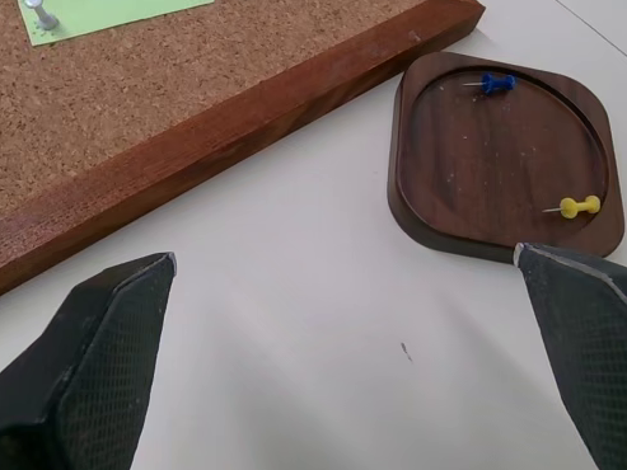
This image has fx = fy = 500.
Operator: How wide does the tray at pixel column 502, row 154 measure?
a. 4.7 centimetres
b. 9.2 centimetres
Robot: b
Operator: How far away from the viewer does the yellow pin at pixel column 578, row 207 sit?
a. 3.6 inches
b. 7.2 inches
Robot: b
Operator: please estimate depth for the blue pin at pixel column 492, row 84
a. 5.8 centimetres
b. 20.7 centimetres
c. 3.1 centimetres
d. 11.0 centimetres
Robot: b
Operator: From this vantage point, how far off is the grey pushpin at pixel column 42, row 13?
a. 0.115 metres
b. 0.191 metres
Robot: b
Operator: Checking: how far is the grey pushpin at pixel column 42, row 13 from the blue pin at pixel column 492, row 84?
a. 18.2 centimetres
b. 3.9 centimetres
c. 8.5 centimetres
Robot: a
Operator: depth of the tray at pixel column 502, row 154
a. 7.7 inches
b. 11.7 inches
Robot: a
